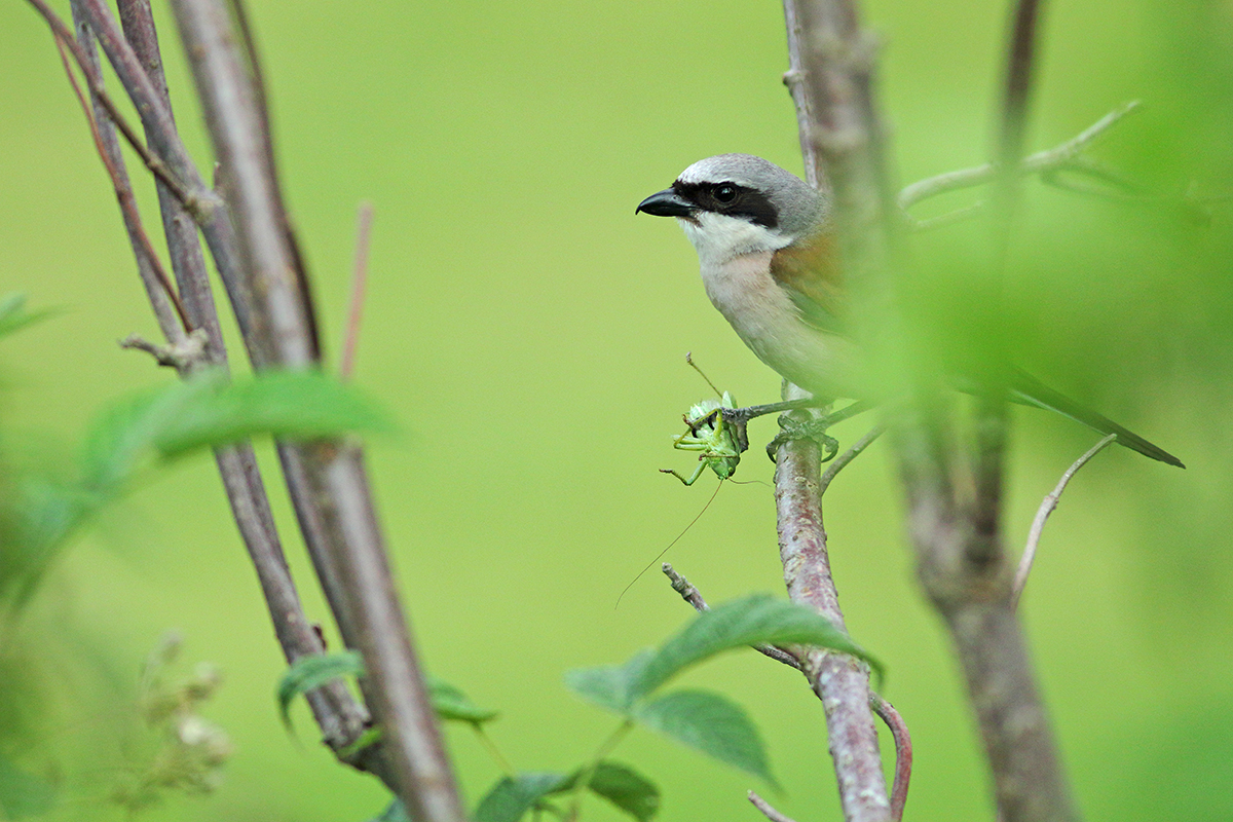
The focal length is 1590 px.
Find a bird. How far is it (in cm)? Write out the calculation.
Pixel: (800, 284)
Endpoints: (660, 191), (1182, 464)
Span in pixels = sqrt((1182 - 660)**2 + (464 - 191)**2) = 589 px
Physical span ~ 15.5 cm
Depth = focal length * physical span / span in pixels = 1590 * 15.5 / 589 = 41.8 cm
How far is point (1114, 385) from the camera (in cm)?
18.7
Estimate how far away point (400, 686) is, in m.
0.191
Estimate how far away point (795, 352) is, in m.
0.390
